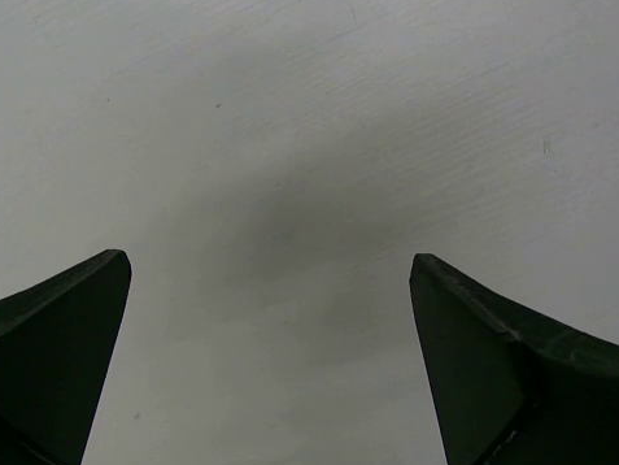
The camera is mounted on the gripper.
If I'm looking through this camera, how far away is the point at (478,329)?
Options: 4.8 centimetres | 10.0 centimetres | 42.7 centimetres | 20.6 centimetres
10.0 centimetres
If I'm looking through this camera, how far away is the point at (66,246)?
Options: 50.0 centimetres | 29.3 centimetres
29.3 centimetres
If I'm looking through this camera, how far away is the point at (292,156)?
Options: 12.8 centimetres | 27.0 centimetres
27.0 centimetres
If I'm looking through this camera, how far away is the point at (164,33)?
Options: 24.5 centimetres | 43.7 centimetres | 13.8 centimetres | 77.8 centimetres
24.5 centimetres
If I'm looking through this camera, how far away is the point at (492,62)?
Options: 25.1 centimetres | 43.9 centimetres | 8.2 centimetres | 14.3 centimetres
25.1 centimetres
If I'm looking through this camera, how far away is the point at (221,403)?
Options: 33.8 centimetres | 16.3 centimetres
33.8 centimetres
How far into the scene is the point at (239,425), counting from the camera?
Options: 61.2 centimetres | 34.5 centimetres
34.5 centimetres
